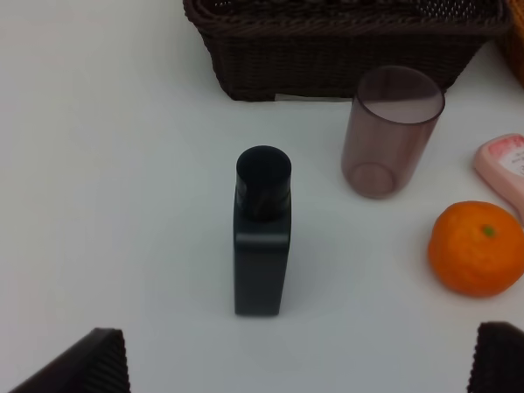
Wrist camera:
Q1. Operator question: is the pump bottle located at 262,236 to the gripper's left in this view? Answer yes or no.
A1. Yes.

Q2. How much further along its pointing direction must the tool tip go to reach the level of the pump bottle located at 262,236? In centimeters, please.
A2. 16.6 cm.

